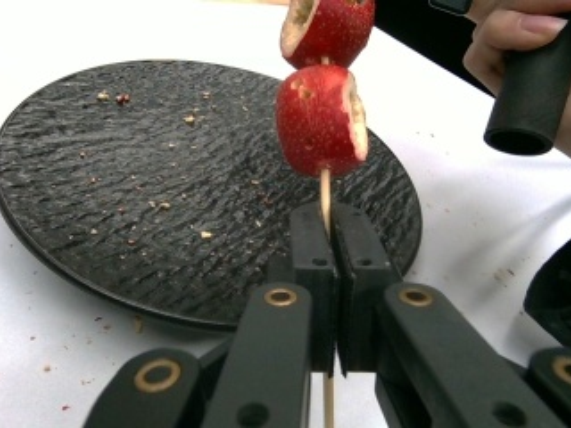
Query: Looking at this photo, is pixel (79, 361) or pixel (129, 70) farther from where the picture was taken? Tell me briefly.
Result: Probably pixel (129, 70).
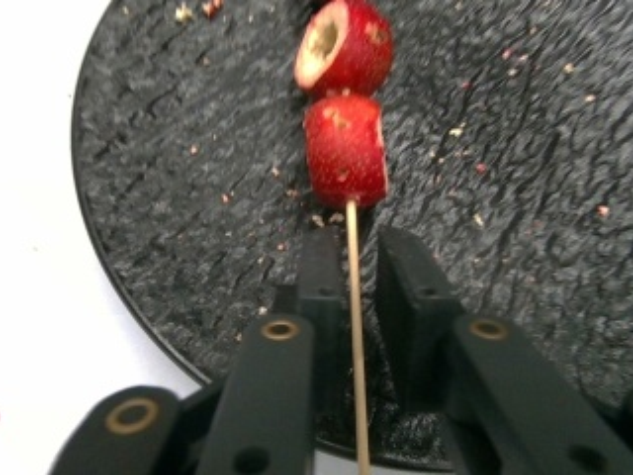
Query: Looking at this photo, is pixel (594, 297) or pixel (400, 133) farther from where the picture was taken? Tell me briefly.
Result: Probably pixel (400, 133).
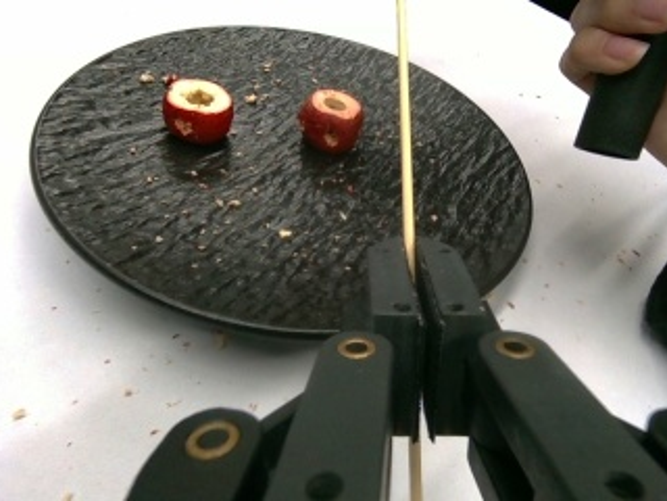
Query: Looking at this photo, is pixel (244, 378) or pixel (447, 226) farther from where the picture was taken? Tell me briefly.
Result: Probably pixel (447, 226).
